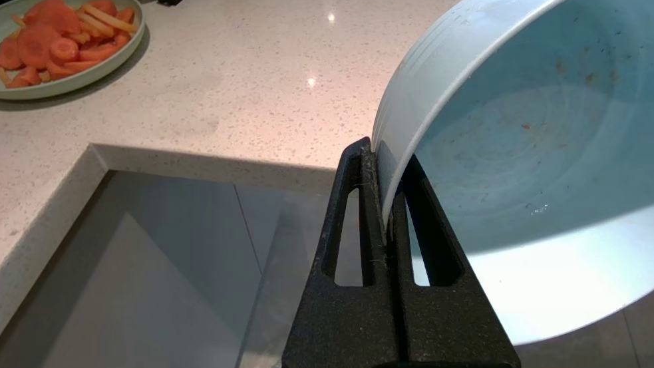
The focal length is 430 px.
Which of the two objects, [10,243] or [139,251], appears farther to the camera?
[139,251]

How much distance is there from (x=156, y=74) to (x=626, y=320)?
1.201 meters

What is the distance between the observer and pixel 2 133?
393 mm

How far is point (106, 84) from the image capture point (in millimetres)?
436

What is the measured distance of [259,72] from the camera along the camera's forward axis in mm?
447

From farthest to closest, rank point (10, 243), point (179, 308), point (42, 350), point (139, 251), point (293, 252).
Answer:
point (293, 252), point (179, 308), point (139, 251), point (42, 350), point (10, 243)

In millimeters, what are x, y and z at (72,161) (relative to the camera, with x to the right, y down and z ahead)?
(-216, -19, 369)

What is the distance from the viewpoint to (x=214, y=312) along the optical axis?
78.0 centimetres

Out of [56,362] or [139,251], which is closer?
[56,362]

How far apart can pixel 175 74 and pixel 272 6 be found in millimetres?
162

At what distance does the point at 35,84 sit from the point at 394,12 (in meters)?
0.393

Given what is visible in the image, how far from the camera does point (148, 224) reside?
1.715ft

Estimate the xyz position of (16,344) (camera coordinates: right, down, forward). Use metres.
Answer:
(-0.248, 0.128, 0.352)

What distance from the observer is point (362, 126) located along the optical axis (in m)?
0.393

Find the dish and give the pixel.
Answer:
(579, 130)

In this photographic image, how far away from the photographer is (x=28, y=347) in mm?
365

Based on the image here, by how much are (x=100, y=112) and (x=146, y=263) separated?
0.665 feet

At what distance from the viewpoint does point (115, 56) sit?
41.9 cm
